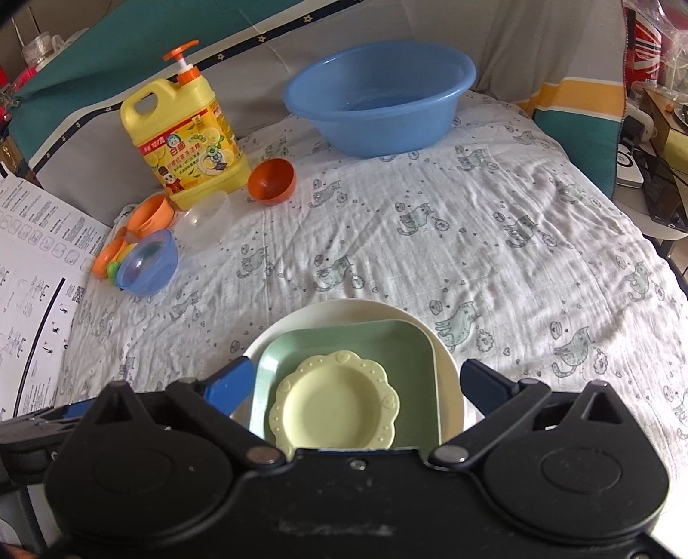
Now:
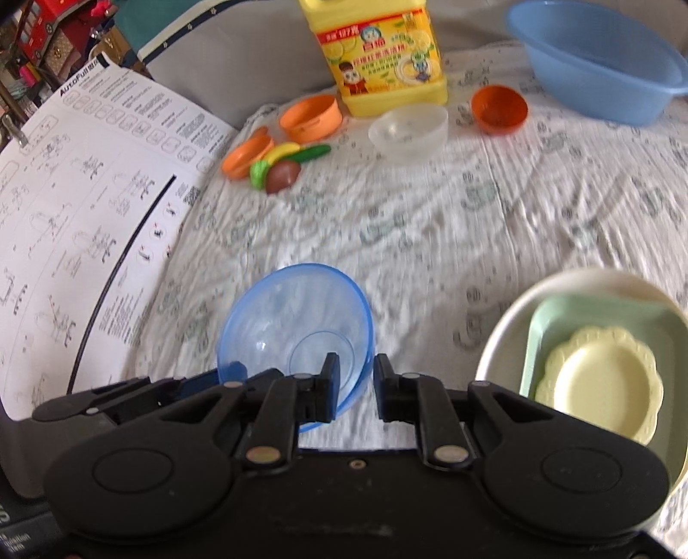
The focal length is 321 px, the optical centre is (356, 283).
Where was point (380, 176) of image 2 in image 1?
[187, 263]
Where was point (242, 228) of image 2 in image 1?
[105, 320]
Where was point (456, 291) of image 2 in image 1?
[223, 345]
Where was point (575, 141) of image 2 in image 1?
[345, 187]
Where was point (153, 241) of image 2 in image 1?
[52, 336]
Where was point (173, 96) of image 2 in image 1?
[58, 203]
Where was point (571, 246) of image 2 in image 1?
[315, 288]
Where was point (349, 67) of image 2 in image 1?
[165, 171]
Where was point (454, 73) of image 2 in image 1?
[257, 151]
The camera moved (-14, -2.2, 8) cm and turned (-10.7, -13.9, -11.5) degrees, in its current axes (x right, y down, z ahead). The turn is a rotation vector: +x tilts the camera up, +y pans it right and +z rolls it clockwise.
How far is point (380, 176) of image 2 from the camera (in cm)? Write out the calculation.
Same point in image 1: (187, 263)
Lens distortion: too large to triangulate
Depth by eye ≈ 33.8 cm
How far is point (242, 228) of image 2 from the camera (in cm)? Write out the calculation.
Same point in image 1: (105, 320)
Lens distortion: too large to triangulate
Depth by eye ≈ 38.4 cm
